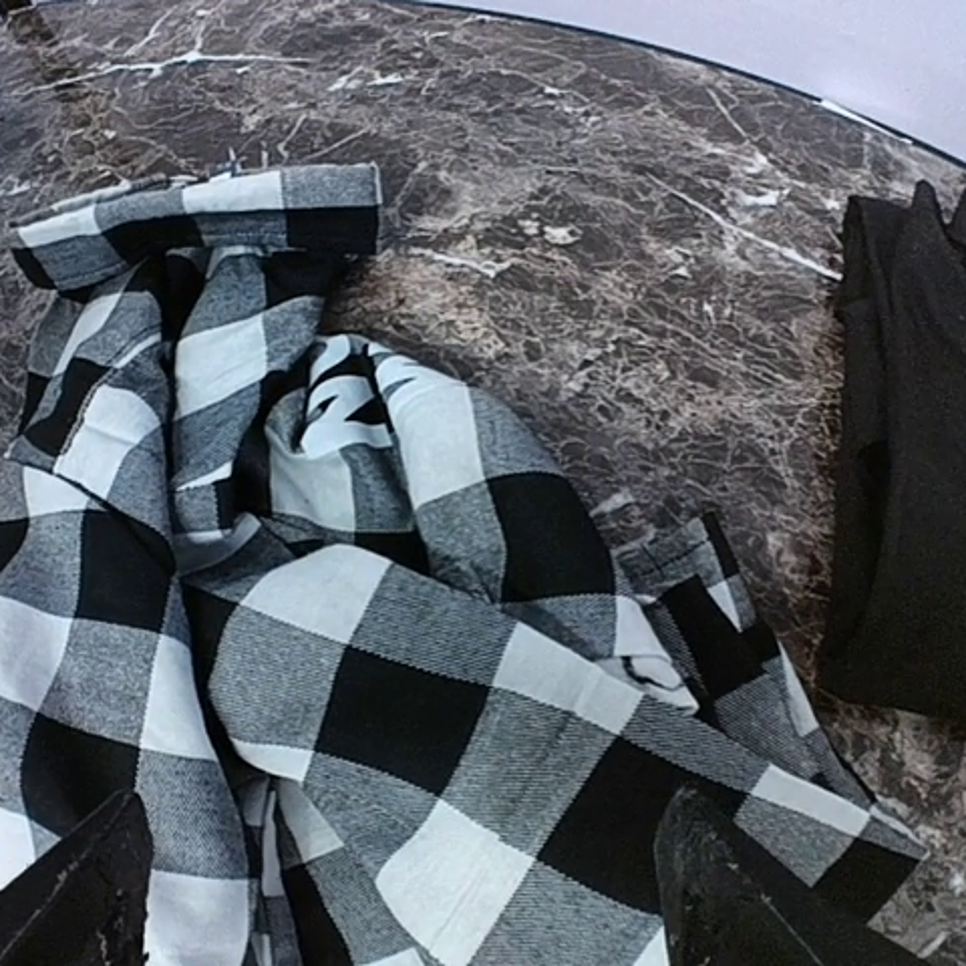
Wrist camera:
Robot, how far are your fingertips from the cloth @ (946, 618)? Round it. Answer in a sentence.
The Euclidean distance from the gripper fingertips to the cloth @ (946, 618) is 19 cm.
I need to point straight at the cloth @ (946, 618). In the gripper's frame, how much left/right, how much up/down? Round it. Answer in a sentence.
To center the cloth @ (946, 618) on the tool axis, the gripper moves 18 cm to the right and 3 cm down.
